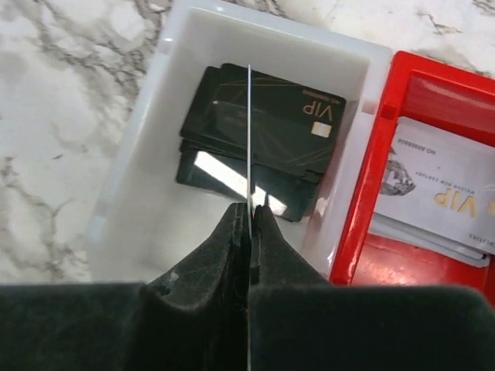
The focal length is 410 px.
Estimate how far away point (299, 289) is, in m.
0.033
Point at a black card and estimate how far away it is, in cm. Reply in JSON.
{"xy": [290, 127], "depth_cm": 26.3}
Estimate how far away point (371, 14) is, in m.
0.298
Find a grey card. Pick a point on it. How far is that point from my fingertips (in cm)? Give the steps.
Where the fingertips would meet: pixel (253, 213), depth ~ 14.9 cm
Grey card: pixel (453, 183), depth ~ 25.5 cm
Forward = object depth - fingertip depth = 25.5 - 14.9 = 10.6 cm
Right of the fingertips ~ 12.2 cm
Down from the fingertips ~ -0.5 cm
Total distance = sqrt(forward**2 + right**2 + down**2) = sqrt(10.6**2 + 12.2**2 + (-0.5)**2) = 16.2 cm
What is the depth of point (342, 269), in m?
0.191
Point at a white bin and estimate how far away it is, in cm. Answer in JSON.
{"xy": [140, 180], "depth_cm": 22.0}
